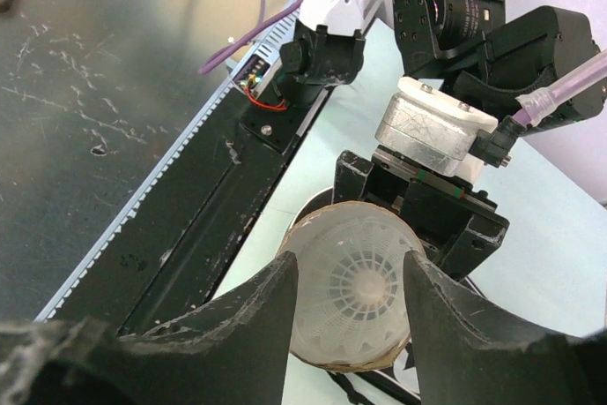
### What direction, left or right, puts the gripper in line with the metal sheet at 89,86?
Left.

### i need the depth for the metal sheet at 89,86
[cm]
Approx. 43.7 cm.

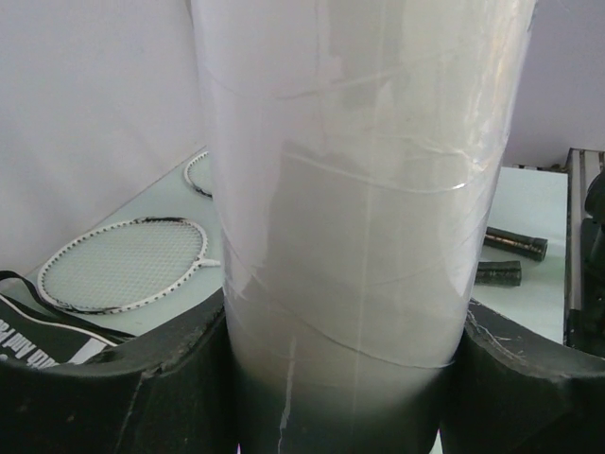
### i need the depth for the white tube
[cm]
Approx. 5.4 cm.

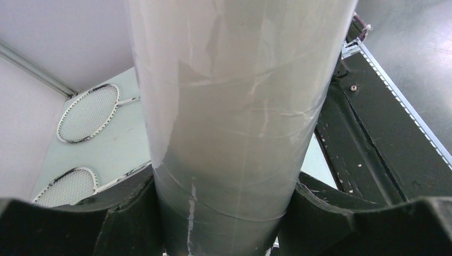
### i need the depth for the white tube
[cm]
Approx. 5.1 cm.

